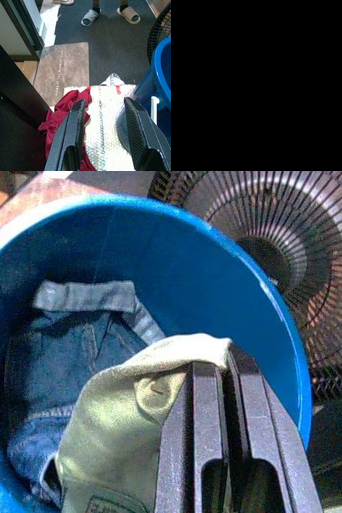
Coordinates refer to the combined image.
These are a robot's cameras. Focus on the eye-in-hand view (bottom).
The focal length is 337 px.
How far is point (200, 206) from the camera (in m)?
0.430
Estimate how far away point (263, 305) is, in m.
0.355
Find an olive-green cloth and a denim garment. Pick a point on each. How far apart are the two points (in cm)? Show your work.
Olive-green cloth: at (124, 434), depth ≈ 12.1 cm
Denim garment: at (71, 355), depth ≈ 37.7 cm
Gap in the image plane ≈ 10.3 cm
Depth gap = 37.7 - 12.1 = 25.6 cm
Straight-line distance = sqrt(gap in the image plane^2 + depth gap^2) = sqrt(10.3^2 + 25.6^2) = 27.6 cm
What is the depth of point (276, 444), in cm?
6.9
